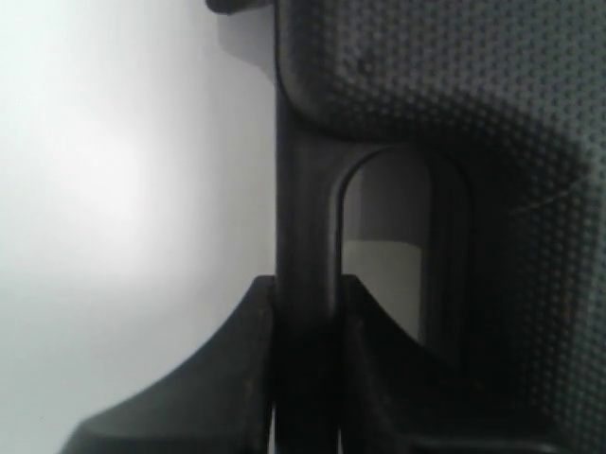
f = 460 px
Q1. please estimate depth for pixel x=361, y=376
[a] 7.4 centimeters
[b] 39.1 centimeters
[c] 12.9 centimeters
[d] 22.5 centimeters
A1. a

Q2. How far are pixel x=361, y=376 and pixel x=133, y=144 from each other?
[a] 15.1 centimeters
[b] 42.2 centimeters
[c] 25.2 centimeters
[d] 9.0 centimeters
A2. d

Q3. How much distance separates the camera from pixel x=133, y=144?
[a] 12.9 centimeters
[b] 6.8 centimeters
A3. a

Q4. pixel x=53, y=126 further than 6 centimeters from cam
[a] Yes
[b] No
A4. a

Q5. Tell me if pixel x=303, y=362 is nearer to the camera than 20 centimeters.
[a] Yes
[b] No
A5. a

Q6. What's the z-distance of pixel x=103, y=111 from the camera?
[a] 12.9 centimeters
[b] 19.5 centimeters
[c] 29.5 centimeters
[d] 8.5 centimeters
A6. a

